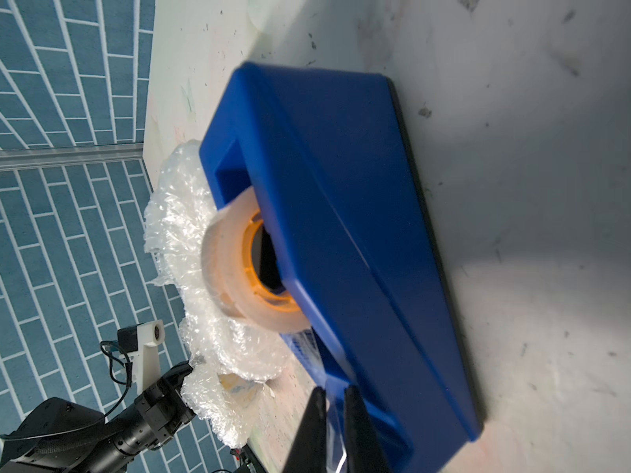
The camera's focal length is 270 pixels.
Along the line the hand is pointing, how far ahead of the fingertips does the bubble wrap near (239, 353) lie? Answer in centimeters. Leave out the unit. 5.9
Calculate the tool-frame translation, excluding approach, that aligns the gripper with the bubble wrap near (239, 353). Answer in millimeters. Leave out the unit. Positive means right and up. (-56, -48)
